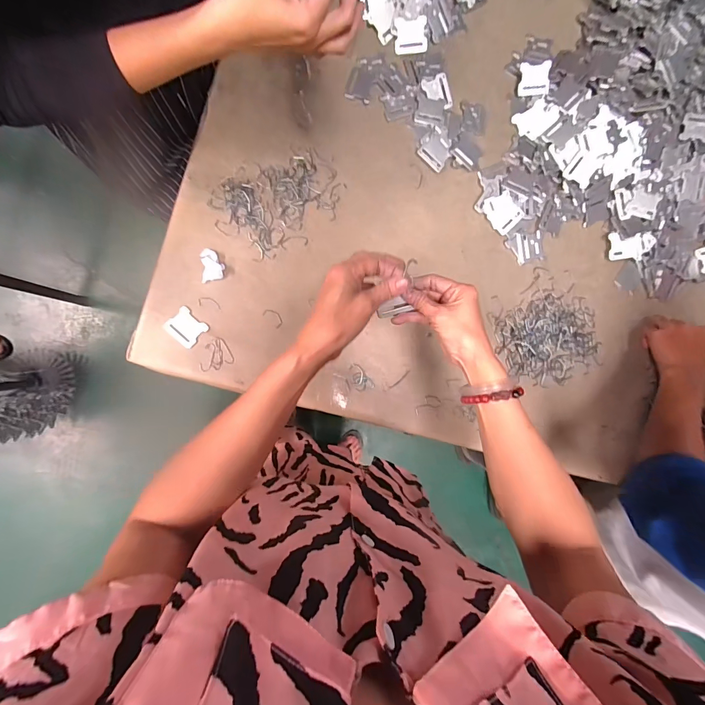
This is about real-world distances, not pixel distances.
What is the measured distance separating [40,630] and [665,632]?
1.234ft

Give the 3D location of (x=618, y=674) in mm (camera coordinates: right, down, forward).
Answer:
(150, 181, 206)

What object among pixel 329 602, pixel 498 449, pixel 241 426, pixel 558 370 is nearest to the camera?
pixel 329 602

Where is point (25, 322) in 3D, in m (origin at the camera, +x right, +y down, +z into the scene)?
(-1.116, -0.104, 1.251)

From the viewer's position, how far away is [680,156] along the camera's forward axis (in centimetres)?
62.6

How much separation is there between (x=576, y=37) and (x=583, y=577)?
0.830 metres

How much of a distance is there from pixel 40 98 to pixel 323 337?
13.79 inches

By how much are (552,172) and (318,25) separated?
1.513 feet

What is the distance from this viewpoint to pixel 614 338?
63.6cm

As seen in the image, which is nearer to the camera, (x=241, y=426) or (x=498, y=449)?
(x=241, y=426)

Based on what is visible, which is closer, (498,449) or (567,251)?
(498,449)

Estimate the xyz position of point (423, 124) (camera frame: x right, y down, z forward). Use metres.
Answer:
(0.116, -0.373, 0.599)

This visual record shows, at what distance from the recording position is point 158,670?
0.503ft

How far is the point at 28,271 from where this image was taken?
4.176 feet

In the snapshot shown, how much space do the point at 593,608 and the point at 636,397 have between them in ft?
1.656

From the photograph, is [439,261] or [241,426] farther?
[439,261]

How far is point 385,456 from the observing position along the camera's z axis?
133.2 centimetres

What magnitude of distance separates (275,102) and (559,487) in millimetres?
647

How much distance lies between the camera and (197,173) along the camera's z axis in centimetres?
55.7

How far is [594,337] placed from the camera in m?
0.627

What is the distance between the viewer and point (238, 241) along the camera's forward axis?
563mm

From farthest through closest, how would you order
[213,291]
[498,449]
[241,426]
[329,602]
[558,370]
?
[558,370] → [213,291] → [498,449] → [241,426] → [329,602]

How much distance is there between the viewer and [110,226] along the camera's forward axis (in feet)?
3.982
